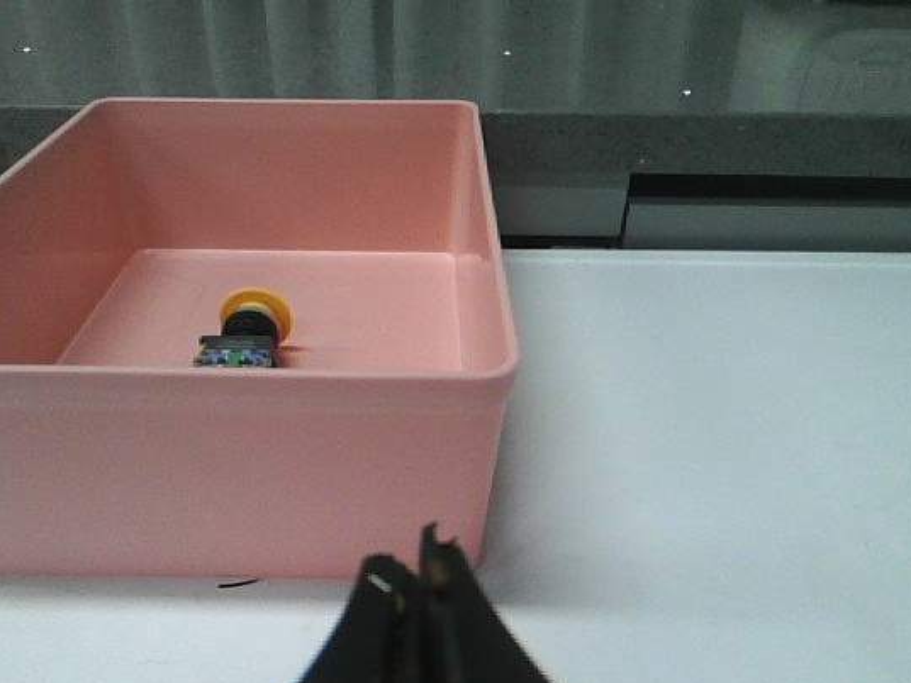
Question: To push the pink bin near column 187, row 477 off the farther of the photo's left and right edges, which side of it do I poke, left or right?
Answer: left

Question: If this photo were printed across a two-page spread, which page would the button near column 248, row 331 be on, right or left?
Answer: left

Question: Would the button near column 248, row 331 be cut away before the middle if you cropped the photo bit by bit from its right side?
Answer: no

Question: If I flick the pink bin near column 187, row 477 sideways toward whichever left-or-right border of the image is closest, does it go left or right?
Answer: left

